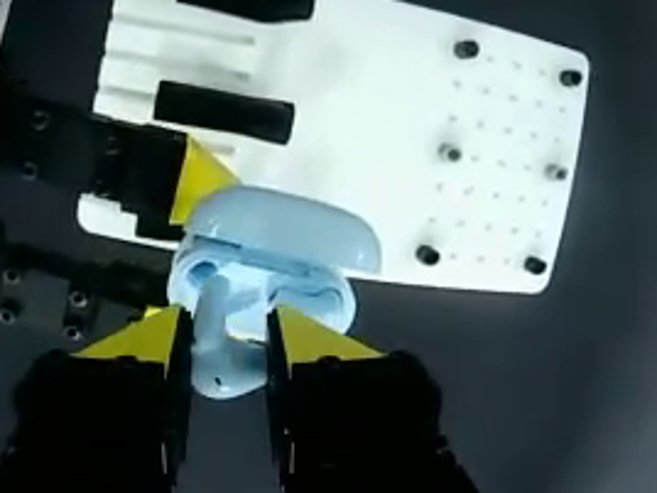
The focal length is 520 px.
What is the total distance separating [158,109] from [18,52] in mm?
97

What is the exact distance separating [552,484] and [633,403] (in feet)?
0.33

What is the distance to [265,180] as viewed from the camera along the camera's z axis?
0.28 metres

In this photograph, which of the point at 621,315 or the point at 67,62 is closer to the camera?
the point at 67,62

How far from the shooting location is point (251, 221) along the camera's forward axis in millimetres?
118

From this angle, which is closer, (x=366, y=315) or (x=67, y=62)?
(x=67, y=62)

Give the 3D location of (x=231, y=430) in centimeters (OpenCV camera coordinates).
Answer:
(-5.9, 12.3, 32.4)

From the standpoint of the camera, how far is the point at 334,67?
269mm

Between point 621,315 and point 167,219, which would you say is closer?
point 167,219

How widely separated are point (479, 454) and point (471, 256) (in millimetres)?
171

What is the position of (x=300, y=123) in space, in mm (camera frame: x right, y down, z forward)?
(-15, -66, 273)

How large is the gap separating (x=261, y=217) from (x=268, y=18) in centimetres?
16.4

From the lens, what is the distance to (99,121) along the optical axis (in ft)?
0.39

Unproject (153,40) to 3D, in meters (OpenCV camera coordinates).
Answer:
(-0.091, -0.107, 0.245)

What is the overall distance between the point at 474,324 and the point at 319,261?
23.9cm

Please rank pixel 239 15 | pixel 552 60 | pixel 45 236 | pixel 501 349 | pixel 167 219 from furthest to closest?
pixel 501 349 > pixel 552 60 > pixel 45 236 > pixel 239 15 > pixel 167 219

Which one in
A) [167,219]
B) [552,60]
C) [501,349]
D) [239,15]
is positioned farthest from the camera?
[501,349]

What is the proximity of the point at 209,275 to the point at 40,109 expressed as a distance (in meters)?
0.06

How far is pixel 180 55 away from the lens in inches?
9.87

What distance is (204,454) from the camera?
32.7cm

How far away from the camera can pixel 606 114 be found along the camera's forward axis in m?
0.32

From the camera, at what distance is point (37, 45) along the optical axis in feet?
0.78

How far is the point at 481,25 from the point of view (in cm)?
28.0
